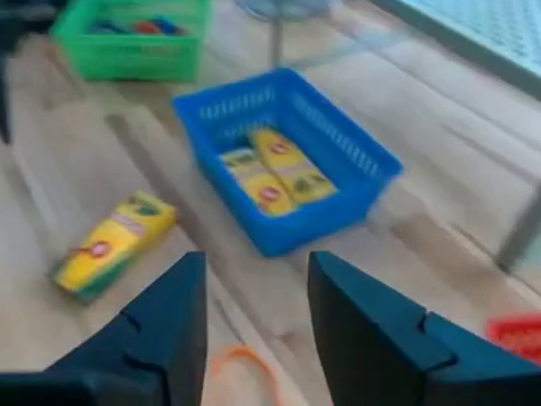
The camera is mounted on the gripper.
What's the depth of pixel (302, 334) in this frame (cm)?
31.4
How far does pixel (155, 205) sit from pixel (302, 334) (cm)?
14.2
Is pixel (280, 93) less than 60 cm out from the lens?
yes
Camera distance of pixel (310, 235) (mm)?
349
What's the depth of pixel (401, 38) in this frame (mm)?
600
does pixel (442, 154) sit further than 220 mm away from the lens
yes
